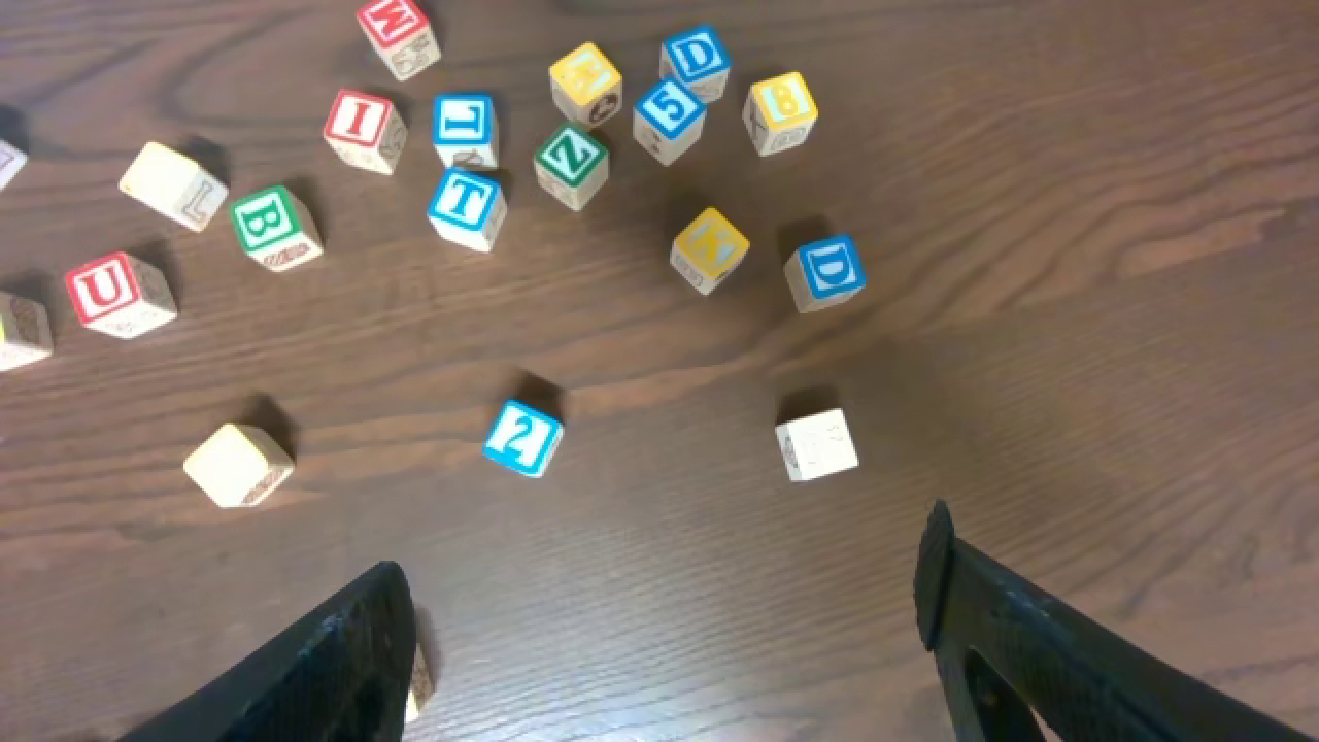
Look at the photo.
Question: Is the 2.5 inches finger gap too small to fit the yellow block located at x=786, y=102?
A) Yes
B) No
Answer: B) No

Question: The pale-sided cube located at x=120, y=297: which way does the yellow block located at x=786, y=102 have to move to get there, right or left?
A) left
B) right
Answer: A) left

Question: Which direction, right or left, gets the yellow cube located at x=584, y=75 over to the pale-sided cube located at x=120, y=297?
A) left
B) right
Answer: A) left

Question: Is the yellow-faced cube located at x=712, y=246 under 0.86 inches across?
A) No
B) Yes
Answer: A) No

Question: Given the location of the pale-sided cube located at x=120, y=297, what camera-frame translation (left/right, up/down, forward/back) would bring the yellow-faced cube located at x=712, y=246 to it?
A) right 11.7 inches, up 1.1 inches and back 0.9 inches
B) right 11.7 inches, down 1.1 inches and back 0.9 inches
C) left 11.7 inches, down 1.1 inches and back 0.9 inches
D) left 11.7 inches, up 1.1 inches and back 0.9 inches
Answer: C) left 11.7 inches, down 1.1 inches and back 0.9 inches

